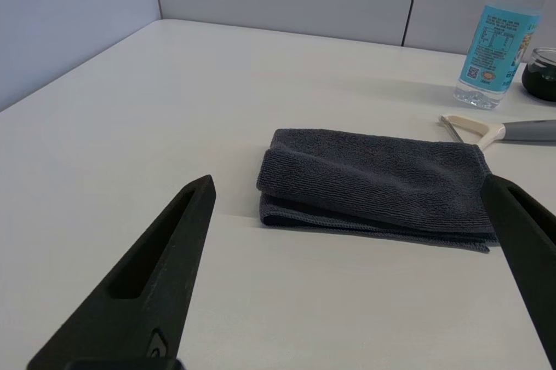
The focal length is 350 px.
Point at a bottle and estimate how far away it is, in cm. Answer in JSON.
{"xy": [509, 19], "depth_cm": 36.2}
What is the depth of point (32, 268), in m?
0.205
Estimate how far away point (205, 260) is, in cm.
22.0
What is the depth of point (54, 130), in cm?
31.1
